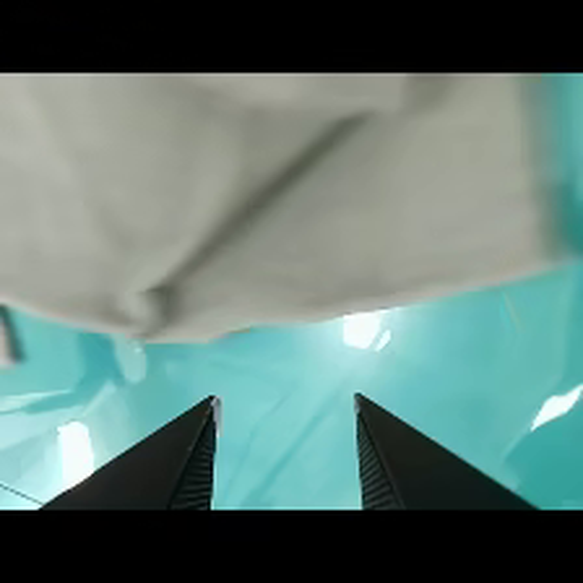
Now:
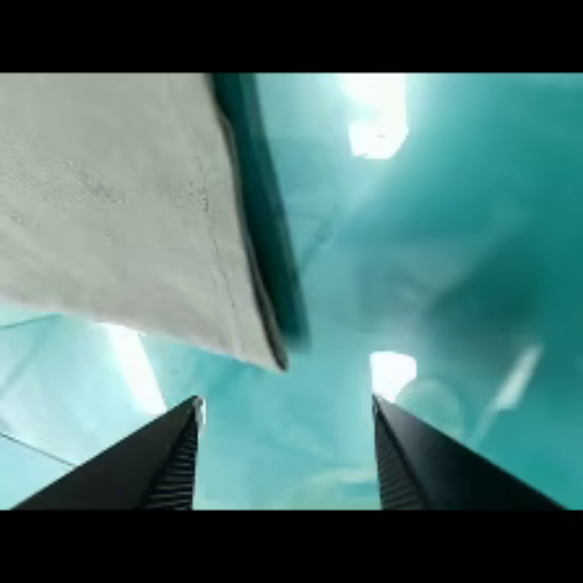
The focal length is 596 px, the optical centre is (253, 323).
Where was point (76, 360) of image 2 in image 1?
hidden
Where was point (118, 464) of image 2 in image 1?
on the gripper
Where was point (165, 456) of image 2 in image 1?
on the gripper
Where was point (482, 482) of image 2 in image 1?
on the gripper
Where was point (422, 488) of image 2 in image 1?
on the gripper
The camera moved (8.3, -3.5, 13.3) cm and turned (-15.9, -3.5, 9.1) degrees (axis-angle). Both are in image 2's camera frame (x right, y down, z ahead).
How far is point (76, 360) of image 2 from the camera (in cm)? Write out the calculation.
Same point in image 1: hidden, so can't triangulate
Depth ≈ 32.3 cm
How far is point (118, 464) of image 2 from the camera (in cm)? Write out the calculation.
Same point in image 1: it moves with the camera, so can't triangulate
Depth ≈ 12.2 cm
